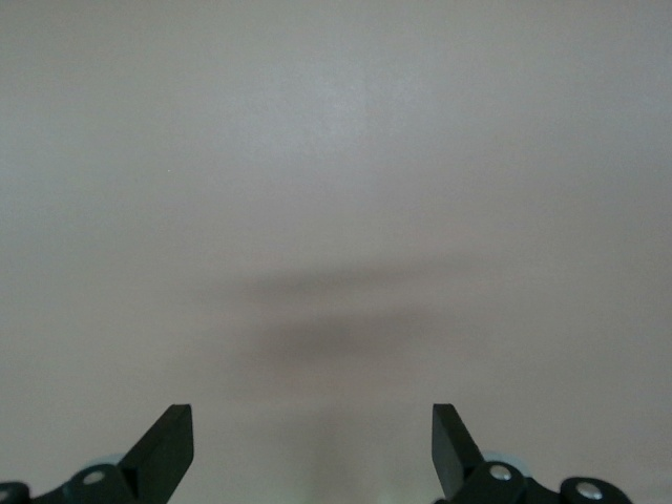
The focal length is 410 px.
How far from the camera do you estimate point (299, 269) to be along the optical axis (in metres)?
0.569

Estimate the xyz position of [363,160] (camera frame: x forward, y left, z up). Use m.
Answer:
(0.538, -0.032, 0.127)

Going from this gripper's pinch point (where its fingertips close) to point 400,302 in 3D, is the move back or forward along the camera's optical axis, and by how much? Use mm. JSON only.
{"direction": "forward", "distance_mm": 413}

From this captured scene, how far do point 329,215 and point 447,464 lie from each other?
0.444m

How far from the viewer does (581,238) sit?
0.557 metres

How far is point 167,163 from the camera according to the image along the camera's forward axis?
1.775 feet

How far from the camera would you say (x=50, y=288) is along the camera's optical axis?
1.891 feet

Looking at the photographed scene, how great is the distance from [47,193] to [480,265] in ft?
1.974

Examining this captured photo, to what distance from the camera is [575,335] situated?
1.918 ft

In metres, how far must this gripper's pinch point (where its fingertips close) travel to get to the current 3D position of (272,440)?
0.516

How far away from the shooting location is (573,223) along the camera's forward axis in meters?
0.552

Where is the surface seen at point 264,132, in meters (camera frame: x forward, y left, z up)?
(0.532, 0.098, 0.162)

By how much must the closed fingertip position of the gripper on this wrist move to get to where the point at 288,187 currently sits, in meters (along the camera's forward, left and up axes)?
(0.382, 0.058, 0.155)

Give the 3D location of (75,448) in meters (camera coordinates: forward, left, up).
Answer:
(0.626, 0.410, -0.299)

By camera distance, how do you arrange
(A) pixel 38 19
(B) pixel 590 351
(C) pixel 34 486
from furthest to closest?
(C) pixel 34 486, (B) pixel 590 351, (A) pixel 38 19

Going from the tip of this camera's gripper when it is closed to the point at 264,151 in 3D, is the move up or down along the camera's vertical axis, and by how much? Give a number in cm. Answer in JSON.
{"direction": "up", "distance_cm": 20.1}

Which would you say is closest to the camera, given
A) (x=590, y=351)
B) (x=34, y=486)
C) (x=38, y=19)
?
(x=38, y=19)

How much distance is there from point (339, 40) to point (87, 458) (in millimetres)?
715

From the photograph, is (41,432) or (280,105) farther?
(41,432)

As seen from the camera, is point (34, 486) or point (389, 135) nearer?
point (389, 135)

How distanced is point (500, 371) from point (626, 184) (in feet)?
1.015

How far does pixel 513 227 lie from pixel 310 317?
309 millimetres

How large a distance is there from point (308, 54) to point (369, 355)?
417 millimetres

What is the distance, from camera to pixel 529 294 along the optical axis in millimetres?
573

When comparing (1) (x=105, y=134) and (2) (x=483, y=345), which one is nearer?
(1) (x=105, y=134)

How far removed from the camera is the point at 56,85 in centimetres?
52.2

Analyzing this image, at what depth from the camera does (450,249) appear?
561mm
